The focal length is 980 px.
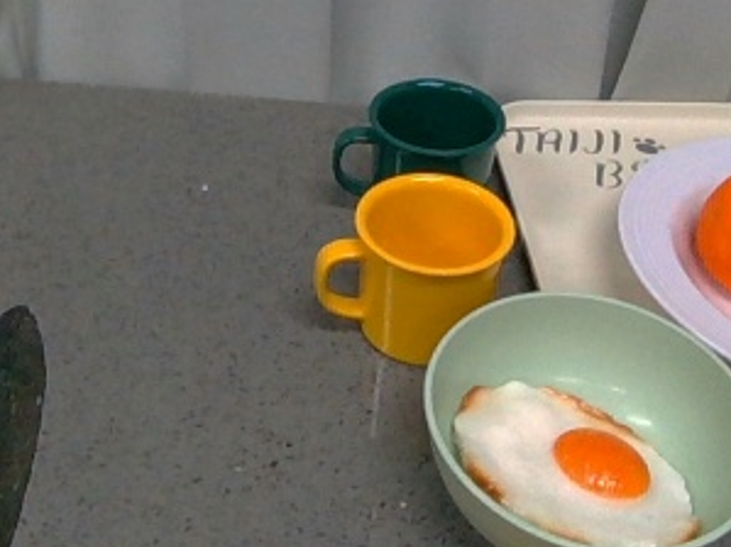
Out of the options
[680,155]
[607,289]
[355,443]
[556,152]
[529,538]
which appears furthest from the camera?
[556,152]

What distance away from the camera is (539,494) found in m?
0.394

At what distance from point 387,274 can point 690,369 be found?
13.8 centimetres

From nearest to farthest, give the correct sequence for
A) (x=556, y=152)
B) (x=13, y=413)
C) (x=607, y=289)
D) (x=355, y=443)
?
(x=13, y=413)
(x=355, y=443)
(x=607, y=289)
(x=556, y=152)

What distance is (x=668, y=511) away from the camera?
39.9 centimetres

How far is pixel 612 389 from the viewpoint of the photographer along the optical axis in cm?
44.7

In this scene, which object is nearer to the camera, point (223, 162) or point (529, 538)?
point (529, 538)

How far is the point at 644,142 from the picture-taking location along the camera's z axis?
0.653 meters

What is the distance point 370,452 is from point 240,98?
32.5 cm

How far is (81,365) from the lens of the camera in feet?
1.557

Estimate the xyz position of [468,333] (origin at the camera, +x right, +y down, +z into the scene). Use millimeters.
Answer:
(44, 25, 429)

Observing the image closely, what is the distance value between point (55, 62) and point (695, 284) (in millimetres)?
449

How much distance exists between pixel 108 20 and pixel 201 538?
0.386 metres

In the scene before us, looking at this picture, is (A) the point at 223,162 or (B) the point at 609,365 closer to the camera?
(B) the point at 609,365

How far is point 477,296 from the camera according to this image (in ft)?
1.510

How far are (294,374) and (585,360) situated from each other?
0.137m

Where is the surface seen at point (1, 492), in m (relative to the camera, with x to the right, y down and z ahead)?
(-0.033, 0.020, 0.090)

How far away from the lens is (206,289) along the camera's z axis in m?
0.522

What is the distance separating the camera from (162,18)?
0.642 metres

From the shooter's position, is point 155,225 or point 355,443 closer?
point 355,443

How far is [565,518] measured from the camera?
1.270 feet

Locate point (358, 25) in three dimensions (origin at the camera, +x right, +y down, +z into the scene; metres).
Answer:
(-0.005, -0.167, 0.645)

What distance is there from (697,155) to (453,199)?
192 mm
